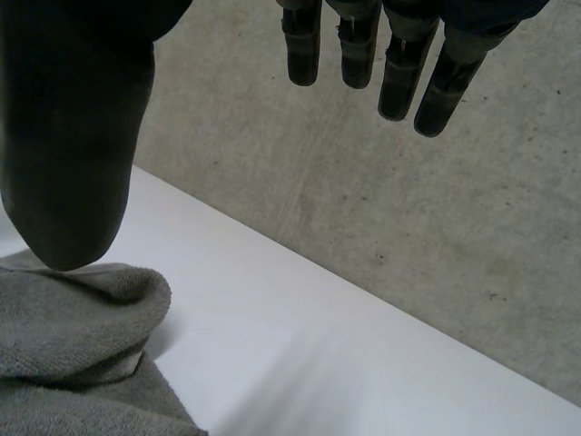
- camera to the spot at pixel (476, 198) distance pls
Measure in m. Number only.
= 0.614
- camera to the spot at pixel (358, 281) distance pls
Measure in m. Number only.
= 0.725
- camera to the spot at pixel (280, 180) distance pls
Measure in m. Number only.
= 0.764
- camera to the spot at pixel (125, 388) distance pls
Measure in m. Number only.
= 0.316
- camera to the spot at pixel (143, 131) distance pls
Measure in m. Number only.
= 0.904
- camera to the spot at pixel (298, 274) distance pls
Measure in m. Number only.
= 0.681
